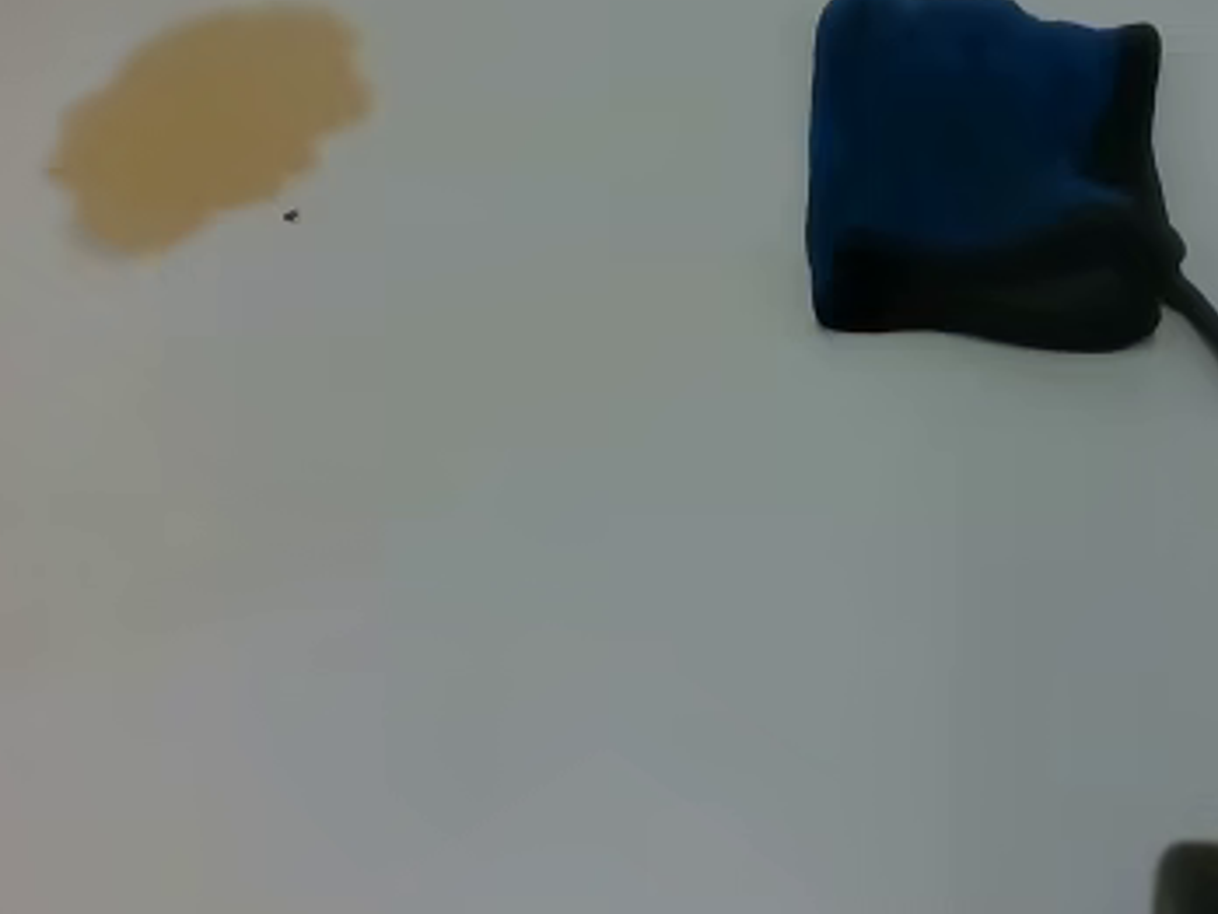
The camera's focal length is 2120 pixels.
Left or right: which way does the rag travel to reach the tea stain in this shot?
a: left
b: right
a

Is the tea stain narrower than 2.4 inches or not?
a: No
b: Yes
a

